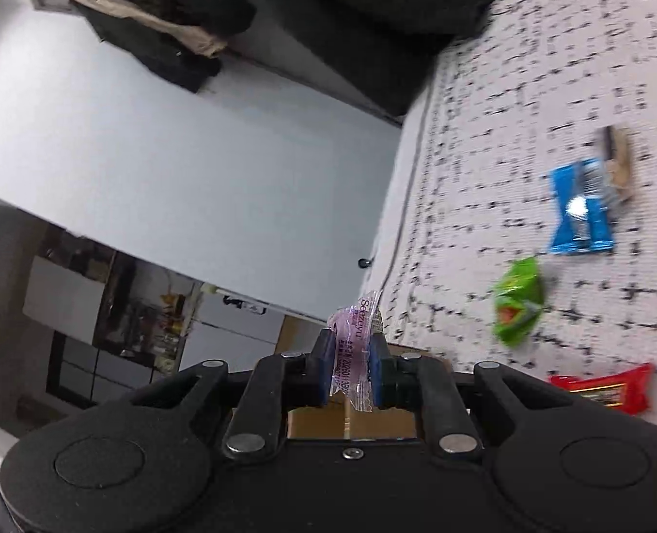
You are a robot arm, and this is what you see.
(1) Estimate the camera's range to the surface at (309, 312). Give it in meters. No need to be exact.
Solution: 1.39 m
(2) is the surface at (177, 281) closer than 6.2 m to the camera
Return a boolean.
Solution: true
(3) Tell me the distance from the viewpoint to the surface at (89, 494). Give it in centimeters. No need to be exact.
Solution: 4 cm
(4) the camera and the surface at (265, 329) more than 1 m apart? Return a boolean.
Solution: true
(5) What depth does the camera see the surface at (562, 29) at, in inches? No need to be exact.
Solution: 8 in
